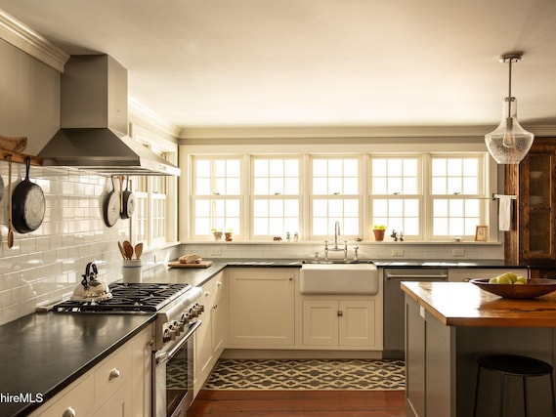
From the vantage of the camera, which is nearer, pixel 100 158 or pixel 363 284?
pixel 100 158

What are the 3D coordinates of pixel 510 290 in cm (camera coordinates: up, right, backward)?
(-47, 134, -300)

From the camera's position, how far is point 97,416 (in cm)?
208

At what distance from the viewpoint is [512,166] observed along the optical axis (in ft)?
19.0

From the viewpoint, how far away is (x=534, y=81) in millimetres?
3853

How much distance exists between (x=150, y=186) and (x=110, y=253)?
1.22 metres

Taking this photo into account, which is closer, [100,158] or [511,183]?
[100,158]

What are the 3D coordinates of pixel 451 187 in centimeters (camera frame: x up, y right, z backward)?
(25, 204, -612)

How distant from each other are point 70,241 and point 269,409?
1925 mm

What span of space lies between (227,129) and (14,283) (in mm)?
3623

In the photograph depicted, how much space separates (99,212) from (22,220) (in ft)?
3.34

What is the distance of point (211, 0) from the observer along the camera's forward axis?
94.3 inches

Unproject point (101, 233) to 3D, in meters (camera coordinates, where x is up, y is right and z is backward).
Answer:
(-0.18, -1.27, -3.75)

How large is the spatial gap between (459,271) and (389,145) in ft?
5.28

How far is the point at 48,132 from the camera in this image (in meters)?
3.10

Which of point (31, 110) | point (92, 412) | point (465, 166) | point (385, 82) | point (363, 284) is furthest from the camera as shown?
point (465, 166)

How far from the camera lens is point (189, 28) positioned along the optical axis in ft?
9.10

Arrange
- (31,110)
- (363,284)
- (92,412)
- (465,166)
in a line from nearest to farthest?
1. (92,412)
2. (31,110)
3. (363,284)
4. (465,166)

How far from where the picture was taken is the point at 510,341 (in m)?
3.02

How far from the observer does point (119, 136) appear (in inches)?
127

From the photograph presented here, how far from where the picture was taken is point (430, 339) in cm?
298

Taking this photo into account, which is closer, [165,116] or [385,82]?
[385,82]

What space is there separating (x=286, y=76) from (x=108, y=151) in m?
1.38
